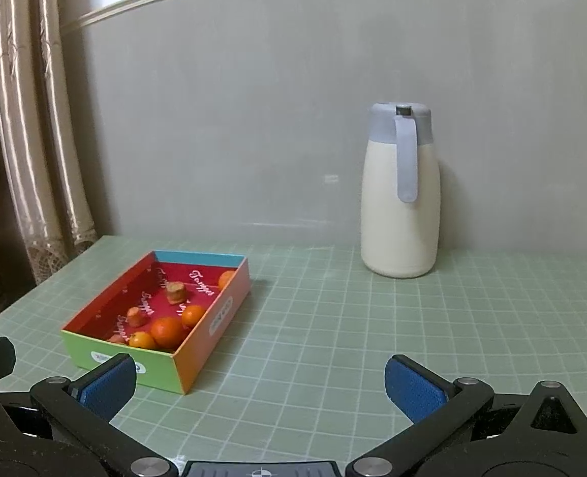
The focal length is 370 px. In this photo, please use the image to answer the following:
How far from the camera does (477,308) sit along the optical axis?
19.29 inches

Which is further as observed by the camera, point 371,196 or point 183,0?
point 183,0

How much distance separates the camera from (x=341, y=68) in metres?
0.629

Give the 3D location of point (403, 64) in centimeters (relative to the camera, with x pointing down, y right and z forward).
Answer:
(-30.4, 19.6, 60.0)

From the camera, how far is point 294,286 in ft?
1.926

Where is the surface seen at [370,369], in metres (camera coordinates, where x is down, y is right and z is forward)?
(0.144, 0.087, 0.401)

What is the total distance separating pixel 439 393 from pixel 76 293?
25.41 inches

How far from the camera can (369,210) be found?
1.878ft

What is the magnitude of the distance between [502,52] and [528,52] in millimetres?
55

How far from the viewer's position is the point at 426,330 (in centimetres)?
45.8

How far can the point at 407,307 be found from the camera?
0.510 m

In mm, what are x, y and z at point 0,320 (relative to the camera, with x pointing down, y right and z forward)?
(132, -492, 492)

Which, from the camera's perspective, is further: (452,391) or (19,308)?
(19,308)

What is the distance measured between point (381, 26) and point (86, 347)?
2.189 feet

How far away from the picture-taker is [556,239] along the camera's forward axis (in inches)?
24.64

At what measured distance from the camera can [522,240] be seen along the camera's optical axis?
64.8 cm

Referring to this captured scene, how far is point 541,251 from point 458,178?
0.234 metres

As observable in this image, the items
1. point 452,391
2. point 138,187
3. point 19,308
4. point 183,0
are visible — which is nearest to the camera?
point 452,391

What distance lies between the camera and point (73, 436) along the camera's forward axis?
5.8cm

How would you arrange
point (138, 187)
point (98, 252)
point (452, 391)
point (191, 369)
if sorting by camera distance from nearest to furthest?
point (452, 391) → point (191, 369) → point (98, 252) → point (138, 187)

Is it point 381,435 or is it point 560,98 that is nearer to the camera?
point 381,435

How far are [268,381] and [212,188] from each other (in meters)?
0.482

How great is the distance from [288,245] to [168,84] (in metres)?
0.415
